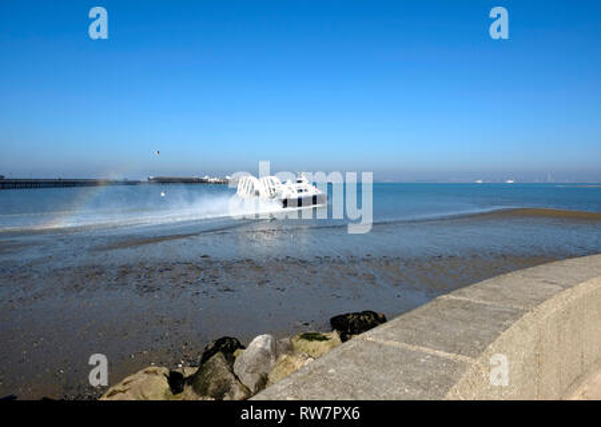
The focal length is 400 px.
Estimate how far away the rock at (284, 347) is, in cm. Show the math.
Edge pixels: (284, 337), (284, 355)
True size ≈ 24.5 cm
Size in pixels = 355 - 337 = 18 px
Depth = focal length · true size / size in pixels = 400 · 24.5 / 18 = 544.4 cm
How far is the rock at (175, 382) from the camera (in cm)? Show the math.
Edge pixels: (175, 370), (175, 394)
True size ≈ 29.0 cm
Size in pixels = 394 - 370 = 24 px
Depth = focal length · true size / size in pixels = 400 · 29.0 / 24 = 483.3 cm
